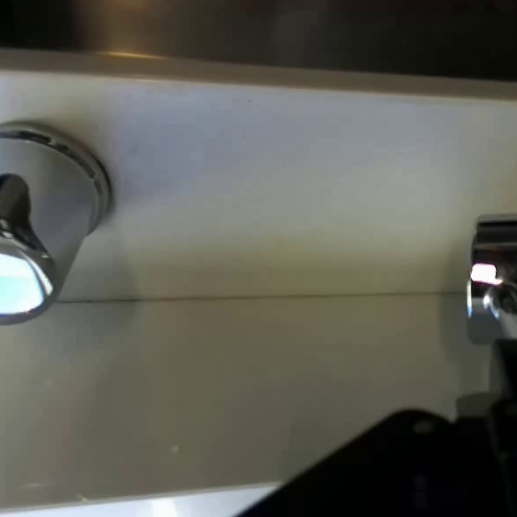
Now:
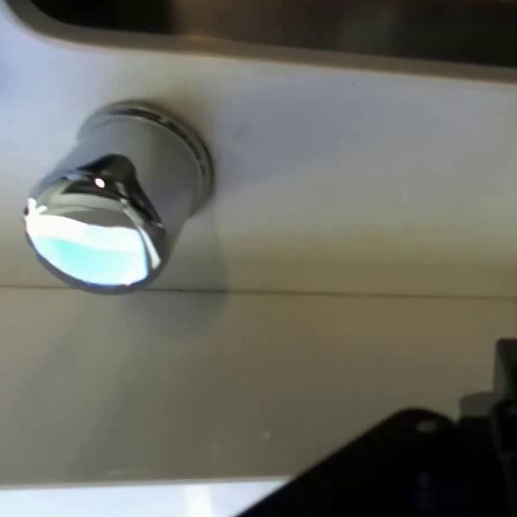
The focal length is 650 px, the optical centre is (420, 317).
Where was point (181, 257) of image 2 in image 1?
[84, 272]
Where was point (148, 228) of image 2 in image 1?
[36, 259]
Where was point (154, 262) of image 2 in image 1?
[48, 289]
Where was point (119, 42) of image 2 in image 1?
[0, 63]
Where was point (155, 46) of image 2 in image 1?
[39, 65]
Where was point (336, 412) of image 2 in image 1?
[247, 422]
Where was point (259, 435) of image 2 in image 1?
[169, 451]
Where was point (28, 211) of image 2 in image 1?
out of view
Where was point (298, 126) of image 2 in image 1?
[196, 140]
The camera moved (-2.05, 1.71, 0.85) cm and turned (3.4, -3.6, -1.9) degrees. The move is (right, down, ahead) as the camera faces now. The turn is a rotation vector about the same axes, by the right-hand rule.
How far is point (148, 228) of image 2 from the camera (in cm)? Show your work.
In image 1: (36, 259)
Lens distortion: small
With the camera's turn undone = (36, 259) rotated by (-3.4, 3.6, 1.9) degrees = (92, 287)
Parallax in y = 287 − 228 = 59 px
Pixels from centre = 287 − 317 = -30 px
Depth = (focal length × move down − pixels from centre × move ahead) ÷ parallax = (650 × 1.71 − (-30) × 0.85) ÷ 59 = (1111.5 − (-25.5)) ÷ 59 = 1137 ÷ 59 = 19.3 cm
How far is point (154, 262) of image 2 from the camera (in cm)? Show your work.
In image 1: (48, 289)
Lens distortion: small
With the camera's turn undone = (48, 289) rotated by (-3.4, 3.6, 1.9) degrees = (101, 317)
Parallax in y = 317 − 262 = 55 px
Pixels from centre = 317 − 317 = 0 px
Depth = (focal length × move down − pixels from centre × move ahead) ÷ parallax = (650 × 1.71 − 0 × 0.85) ÷ 55 = (1111.5 − 0) ÷ 55 = 1111.5 ÷ 55 = 20.2 cm
